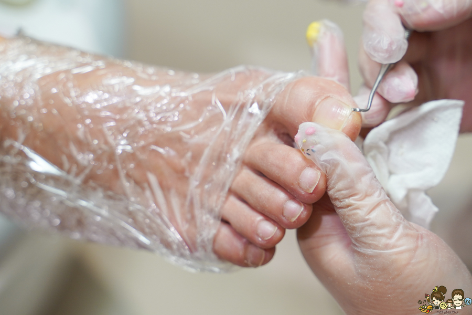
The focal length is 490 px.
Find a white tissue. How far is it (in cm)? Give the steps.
Pixel: (415, 155)
Endpoints: (398, 208), (433, 101)
Apparent span = √((433 - 398)² + (208 - 101)²) = 113 px
Real span ≈ 5.5 cm
Depth = focal length × real span / apparent span = 490 × 5.5 / 113 = 23.8 cm
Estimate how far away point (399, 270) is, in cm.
20.1
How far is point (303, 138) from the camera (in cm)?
20.1
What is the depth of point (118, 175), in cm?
26.0
